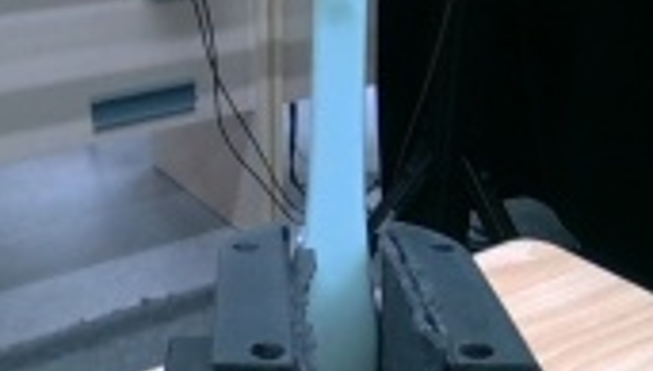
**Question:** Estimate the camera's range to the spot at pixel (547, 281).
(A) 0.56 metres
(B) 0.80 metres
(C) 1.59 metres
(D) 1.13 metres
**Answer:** (A) 0.56 metres

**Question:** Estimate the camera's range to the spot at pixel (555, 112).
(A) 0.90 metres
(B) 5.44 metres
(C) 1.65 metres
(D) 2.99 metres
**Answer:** (C) 1.65 metres

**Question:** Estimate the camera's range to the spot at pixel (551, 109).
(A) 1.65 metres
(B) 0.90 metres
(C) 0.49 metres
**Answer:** (A) 1.65 metres

